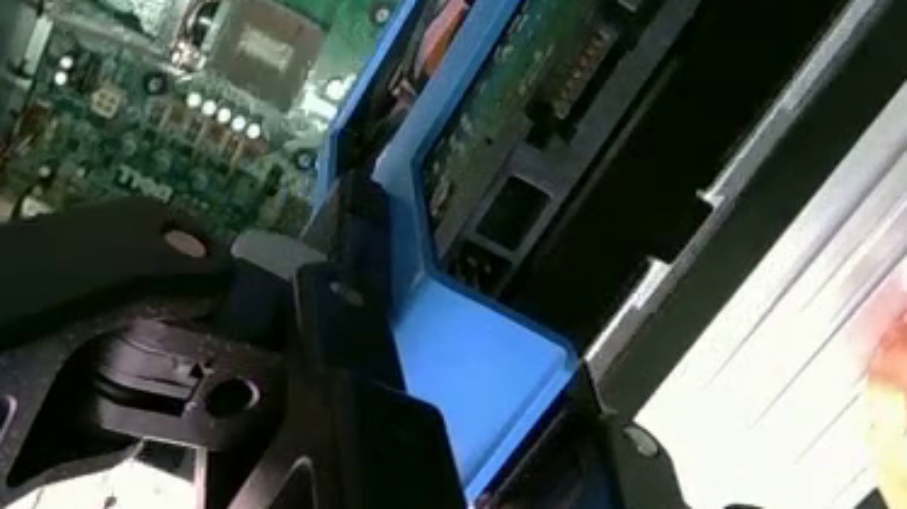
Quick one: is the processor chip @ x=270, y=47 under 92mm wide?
yes
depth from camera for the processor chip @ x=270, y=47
419mm
